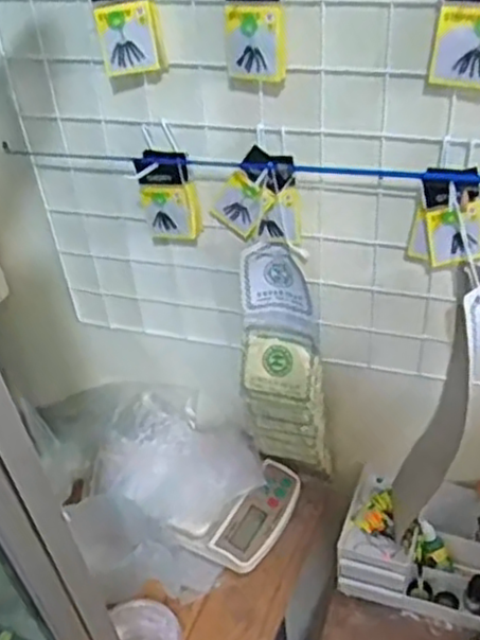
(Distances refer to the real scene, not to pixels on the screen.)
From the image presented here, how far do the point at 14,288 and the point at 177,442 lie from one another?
29.2 cm

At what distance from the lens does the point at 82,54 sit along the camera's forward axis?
73.7cm

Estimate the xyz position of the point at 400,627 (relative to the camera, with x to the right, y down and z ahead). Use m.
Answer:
(0.194, 0.373, 0.885)

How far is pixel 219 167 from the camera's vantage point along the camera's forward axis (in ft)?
2.485

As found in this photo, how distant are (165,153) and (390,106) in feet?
0.738

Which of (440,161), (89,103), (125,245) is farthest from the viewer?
(125,245)

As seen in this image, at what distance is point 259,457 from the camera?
0.987 meters

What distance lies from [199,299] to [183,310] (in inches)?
1.26

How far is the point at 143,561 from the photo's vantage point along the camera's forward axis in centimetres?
85.8

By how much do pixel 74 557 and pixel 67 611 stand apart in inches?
1.74

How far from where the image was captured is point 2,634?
68.9cm

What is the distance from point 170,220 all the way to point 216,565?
42.2 cm

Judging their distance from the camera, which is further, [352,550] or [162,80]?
[352,550]

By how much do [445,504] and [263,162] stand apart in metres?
0.515

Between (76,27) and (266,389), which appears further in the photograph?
(266,389)

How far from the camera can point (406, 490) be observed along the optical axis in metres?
0.929

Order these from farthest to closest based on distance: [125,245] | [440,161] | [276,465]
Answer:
1. [276,465]
2. [125,245]
3. [440,161]

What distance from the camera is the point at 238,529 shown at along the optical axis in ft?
2.927

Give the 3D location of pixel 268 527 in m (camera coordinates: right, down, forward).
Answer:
(0.035, 0.257, 0.911)

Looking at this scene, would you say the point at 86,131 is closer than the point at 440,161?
No

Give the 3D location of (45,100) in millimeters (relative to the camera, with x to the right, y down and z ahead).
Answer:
(-202, -227, 786)

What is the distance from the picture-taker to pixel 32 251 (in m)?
0.927

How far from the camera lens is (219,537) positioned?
2.929 feet
